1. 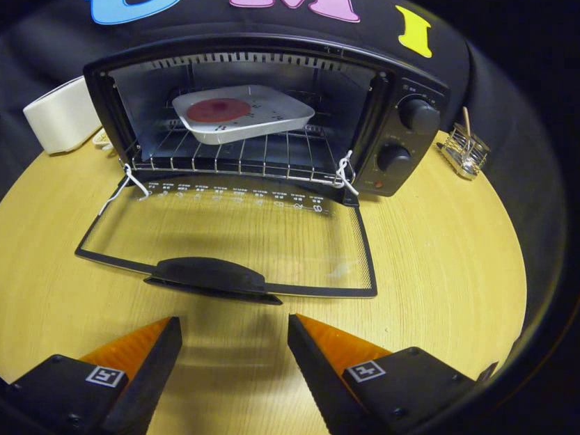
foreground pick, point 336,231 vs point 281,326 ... Point 281,326.
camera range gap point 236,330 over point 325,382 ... 94mm.
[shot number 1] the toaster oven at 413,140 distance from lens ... 192mm.
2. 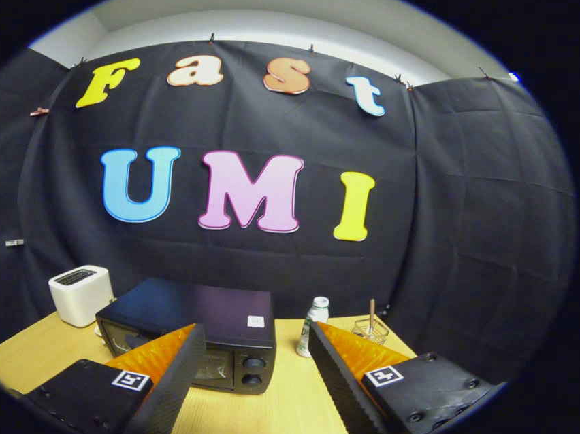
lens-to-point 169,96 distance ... 684mm.
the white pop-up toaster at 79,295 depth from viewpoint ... 362mm.
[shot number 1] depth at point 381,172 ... 231mm.
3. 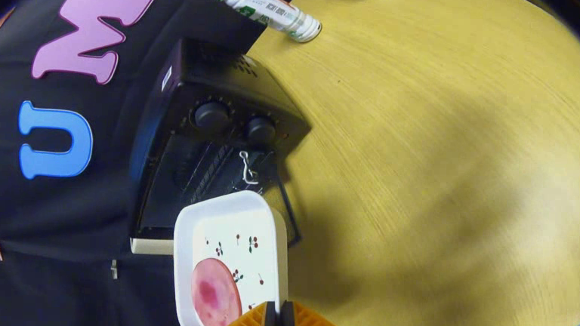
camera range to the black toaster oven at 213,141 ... 283mm.
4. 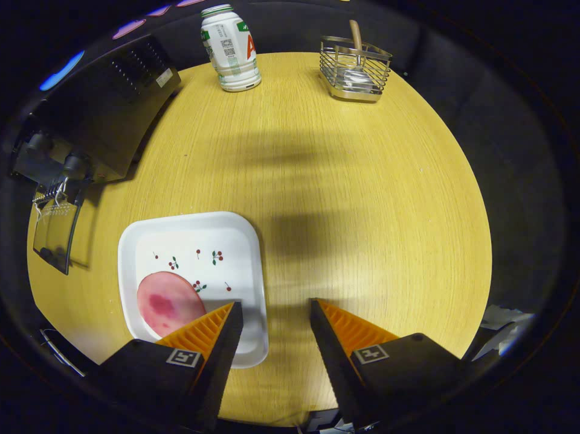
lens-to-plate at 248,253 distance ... 166mm.
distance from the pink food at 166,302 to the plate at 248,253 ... 104mm.
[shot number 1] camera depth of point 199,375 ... 135mm.
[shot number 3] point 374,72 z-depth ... 281mm.
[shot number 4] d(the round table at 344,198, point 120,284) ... 262mm.
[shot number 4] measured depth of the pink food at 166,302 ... 148mm.
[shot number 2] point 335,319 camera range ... 668mm.
